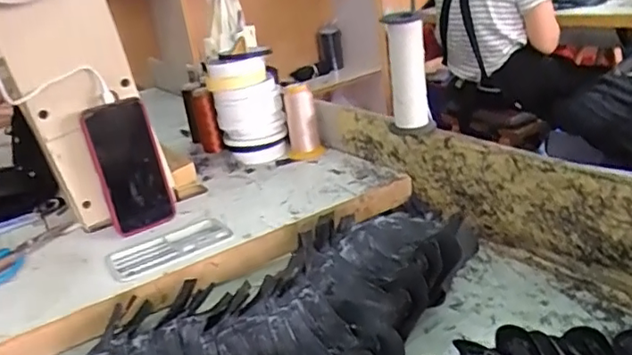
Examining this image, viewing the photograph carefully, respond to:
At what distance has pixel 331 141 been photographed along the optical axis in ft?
3.107

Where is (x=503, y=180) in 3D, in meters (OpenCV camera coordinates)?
(0.207, 0.003, 0.638)

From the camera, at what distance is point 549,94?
1815 mm

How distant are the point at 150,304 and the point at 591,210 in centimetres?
45.5

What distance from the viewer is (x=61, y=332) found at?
57.9cm

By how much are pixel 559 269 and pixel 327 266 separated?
9.89 inches

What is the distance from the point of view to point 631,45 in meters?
1.816

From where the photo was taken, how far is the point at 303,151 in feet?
3.076

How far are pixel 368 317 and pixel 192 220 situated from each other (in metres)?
0.312

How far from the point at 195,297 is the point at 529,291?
1.114 ft

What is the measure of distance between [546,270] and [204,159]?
0.569 m

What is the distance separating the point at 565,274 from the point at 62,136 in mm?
593

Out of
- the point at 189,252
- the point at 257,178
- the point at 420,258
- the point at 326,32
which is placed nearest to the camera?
the point at 420,258

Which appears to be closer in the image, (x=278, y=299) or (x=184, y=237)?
(x=278, y=299)

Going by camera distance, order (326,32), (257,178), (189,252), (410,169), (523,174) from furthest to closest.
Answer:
(326,32) > (257,178) > (410,169) > (189,252) > (523,174)

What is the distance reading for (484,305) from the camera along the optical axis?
0.568 metres

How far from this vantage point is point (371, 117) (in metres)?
0.824

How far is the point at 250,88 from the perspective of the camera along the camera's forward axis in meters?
0.885

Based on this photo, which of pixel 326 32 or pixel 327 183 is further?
pixel 326 32

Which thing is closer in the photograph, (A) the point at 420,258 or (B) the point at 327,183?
(A) the point at 420,258

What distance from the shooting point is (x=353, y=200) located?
2.447 feet

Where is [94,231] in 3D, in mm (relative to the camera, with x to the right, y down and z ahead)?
(-299, 73, 780)

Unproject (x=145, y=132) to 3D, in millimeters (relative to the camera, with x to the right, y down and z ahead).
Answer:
(-243, -65, 828)
